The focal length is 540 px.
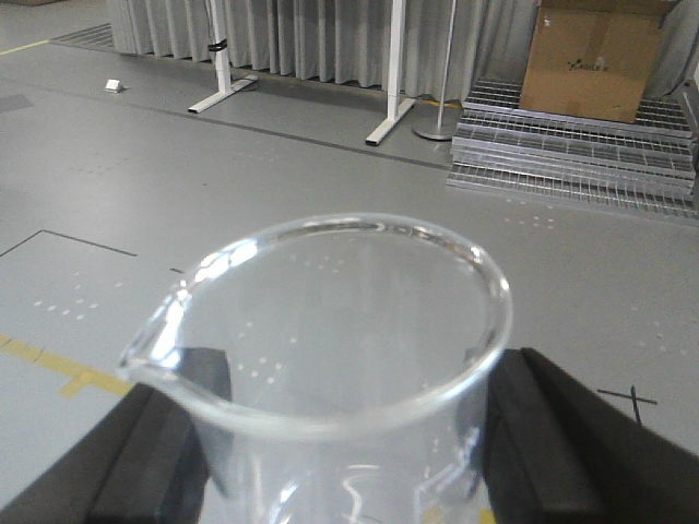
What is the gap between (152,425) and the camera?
108 millimetres

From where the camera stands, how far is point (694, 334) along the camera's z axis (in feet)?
5.20

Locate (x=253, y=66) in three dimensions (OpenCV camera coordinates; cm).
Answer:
(-61.8, -116.6, 355.1)

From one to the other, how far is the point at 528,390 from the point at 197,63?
398.2 centimetres

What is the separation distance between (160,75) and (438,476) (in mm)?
3802

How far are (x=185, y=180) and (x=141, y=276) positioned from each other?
677mm

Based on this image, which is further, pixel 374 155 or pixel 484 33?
pixel 484 33

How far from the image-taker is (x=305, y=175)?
7.854 ft

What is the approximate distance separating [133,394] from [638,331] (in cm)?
172.7

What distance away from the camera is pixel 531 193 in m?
2.28

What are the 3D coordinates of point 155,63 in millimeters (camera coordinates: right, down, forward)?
(-1321, -1235, 3730)

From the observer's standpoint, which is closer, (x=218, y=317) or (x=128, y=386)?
(x=218, y=317)

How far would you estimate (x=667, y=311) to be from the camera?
1670mm

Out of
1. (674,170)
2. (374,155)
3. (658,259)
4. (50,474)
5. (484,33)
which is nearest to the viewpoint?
(50,474)

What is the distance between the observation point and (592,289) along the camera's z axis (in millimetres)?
1750

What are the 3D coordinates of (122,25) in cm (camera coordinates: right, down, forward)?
(-156.7, -151.9, 378.7)

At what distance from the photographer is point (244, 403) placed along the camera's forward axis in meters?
0.31

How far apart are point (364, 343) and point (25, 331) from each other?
1576 mm

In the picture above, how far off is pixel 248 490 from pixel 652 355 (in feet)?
5.43

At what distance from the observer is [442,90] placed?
274.5cm

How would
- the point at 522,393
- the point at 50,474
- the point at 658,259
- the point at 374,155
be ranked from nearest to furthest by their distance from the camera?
the point at 50,474 → the point at 522,393 → the point at 658,259 → the point at 374,155

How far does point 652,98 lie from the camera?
8.885 ft

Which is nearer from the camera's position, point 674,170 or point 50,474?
point 50,474
